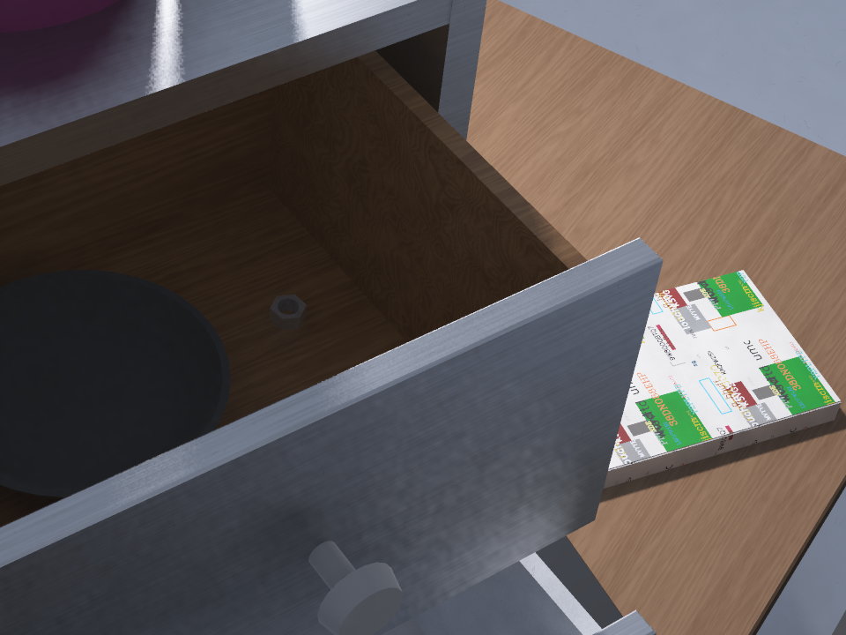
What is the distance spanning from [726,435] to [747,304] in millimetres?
138

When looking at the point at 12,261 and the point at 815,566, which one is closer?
the point at 12,261

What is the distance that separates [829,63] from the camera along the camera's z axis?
2955 millimetres

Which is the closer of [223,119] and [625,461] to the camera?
[223,119]

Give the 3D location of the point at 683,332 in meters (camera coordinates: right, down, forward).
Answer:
(0.199, 0.012, 1.426)

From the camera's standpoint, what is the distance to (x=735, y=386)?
1392 mm

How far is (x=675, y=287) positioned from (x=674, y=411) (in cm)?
12.9

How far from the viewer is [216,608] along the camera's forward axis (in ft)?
1.877

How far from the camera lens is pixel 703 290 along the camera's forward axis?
1460mm

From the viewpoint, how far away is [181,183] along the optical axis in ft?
2.516

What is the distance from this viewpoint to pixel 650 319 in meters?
1.432

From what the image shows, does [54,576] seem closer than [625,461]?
Yes

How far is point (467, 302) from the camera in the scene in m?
0.694

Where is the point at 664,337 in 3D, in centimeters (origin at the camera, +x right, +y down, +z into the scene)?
(18.5, 1.5, 142.1)

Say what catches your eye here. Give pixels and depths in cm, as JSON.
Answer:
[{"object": "bowl", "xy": [100, 378], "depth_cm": 71.4}]

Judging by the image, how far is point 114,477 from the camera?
0.514 metres

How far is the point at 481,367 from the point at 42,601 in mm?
150

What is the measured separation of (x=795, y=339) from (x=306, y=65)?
0.867 metres
